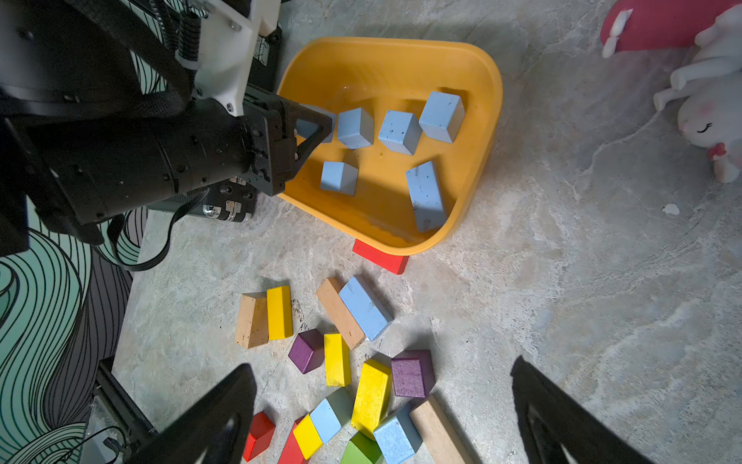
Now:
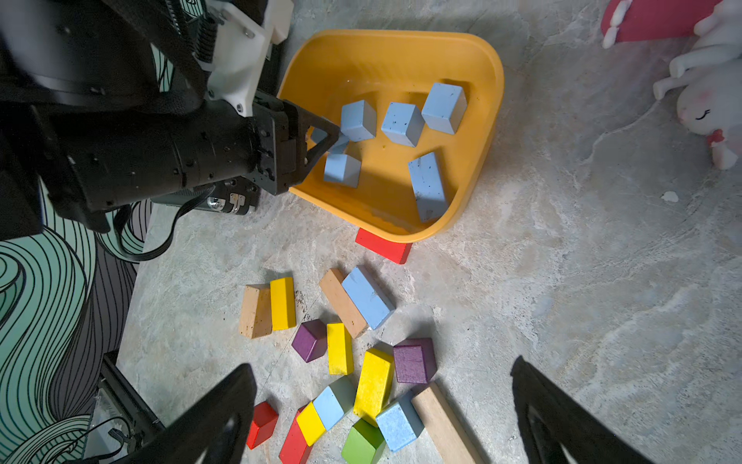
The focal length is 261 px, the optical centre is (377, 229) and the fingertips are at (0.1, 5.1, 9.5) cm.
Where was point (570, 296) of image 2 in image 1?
[570, 309]
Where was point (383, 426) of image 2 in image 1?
[380, 440]
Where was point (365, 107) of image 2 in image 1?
[362, 115]
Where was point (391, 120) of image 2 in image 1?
[388, 128]
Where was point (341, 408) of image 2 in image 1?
[338, 421]
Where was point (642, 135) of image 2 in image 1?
[642, 146]
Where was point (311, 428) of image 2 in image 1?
[308, 440]
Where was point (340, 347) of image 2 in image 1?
[337, 357]
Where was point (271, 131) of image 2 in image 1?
[263, 130]
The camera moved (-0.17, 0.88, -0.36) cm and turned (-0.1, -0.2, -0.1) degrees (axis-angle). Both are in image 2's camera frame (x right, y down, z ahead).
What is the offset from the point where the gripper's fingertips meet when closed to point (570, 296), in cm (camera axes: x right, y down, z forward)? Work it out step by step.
In image 1: (570, 309)
Lens distortion: small
Without the rotation = (570, 309) rotated by (0.1, 0.2, 0.1) degrees = (571, 309)
Shift in y = 309 - 296 = 13 px
Pixels from centre = 309 - 229 = 80 px
Depth = (focal length * move down - pixels from centre * move ahead) / shift = (261 * 0.88 - 80 * (-0.36)) / 13 = (229.68 - (-28.8)) / 13 = 258.48 / 13 = 19.9 cm
Right of the camera: about 14.7 cm
Down from the camera: about 4.8 cm
From the fingertips = (right, down, depth) - fingertips = (14.7, 4.8, 19.9) - (0.1, 5.1, 9.5) = (14.6, -0.3, 10.4) cm
If I closed now, would that point be between the fingertips? no
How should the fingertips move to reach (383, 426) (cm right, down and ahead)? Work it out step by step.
In image 1: (380, 440)
Lens distortion: small
Without the rotation = (380, 440) rotated by (0.1, 0.2, 0.1) degrees = (381, 439)
Shift in y = 439 - 426 = 13 px
Pixels from centre = 439 - 229 = 210 px
Depth = (focal length * move down - pixels from centre * move ahead) / shift = (261 * 0.88 - 210 * (-0.36)) / 13 = (229.68 - (-75.6)) / 13 = 305.28 / 13 = 23.5 cm
Right of the camera: about 0.5 cm
Down from the camera: about 16.6 cm
From the fingertips = (right, down, depth) - fingertips = (0.5, 16.6, 23.5) - (0.1, 5.1, 9.5) = (0.4, 11.5, 14.0) cm
If I closed now, would that point be between the fingertips? no
